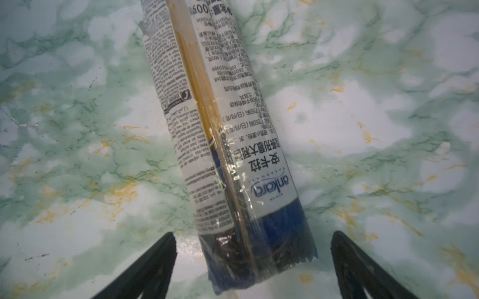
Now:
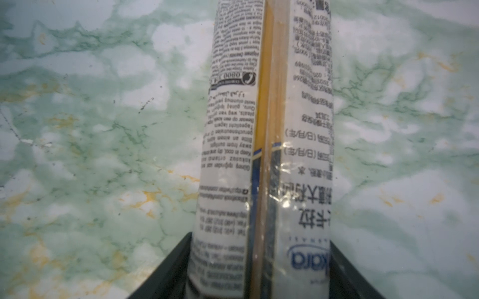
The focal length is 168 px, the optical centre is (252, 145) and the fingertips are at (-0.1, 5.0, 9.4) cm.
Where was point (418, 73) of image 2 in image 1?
[284, 12]
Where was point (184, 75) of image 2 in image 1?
[114, 55]
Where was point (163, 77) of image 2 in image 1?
[100, 60]
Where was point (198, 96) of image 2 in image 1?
[126, 68]
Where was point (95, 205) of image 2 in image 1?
[73, 156]
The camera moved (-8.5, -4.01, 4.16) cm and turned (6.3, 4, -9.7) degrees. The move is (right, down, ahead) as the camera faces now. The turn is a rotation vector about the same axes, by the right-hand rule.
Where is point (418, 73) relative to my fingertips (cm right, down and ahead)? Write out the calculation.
In image 1: (284, 12)
Lens distortion: small
Corrected for the turn = (284, 12) rotated by (-6.3, -4, 9.7) degrees = (289, 47)
Parallax in x = 289 − 418 = -129 px
Pixels from centre = 289 − 252 = 37 px
Depth = (focal length × move right − pixels from centre × move ahead) / parallax = (168 × (-8.5) − 37 × 4.16) / (-129) = (-1428 − 153.92) / (-129) = -1581.92 / (-129) = 12.3 cm
Right of the camera ≈ 12.2 cm
Down from the camera ≈ -4.9 cm
From the fingertips = (right, down, depth) − fingertips = (12.2, -4.9, 12.3) − (-0.1, 5.0, 9.4) = (12.3, -9.9, 2.9) cm
Between the fingers? no
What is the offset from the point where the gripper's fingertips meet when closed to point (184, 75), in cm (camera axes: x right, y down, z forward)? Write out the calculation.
In image 1: (114, 55)
Lens distortion: small
Corrected for the turn = (114, 55) rotated by (-6.3, -4, 9.7) degrees = (118, 51)
Parallax in x = 118 − 184 = -66 px
Pixels from centre = 118 − 252 = -134 px
Depth = (focal length × move right − pixels from centre × move ahead) / parallax = (168 × (-8.5) − (-134) × 4.16) / (-66) = (-1428 − (-557.44)) / (-66) = -870.56 / (-66) = 13.2 cm
Right of the camera ≈ -5.4 cm
Down from the camera ≈ -5.2 cm
From the fingertips = (right, down, depth) − fingertips = (-5.4, -5.2, 13.2) − (-0.1, 5.0, 9.4) = (-5.3, -10.2, 3.8) cm
Between the fingers? no
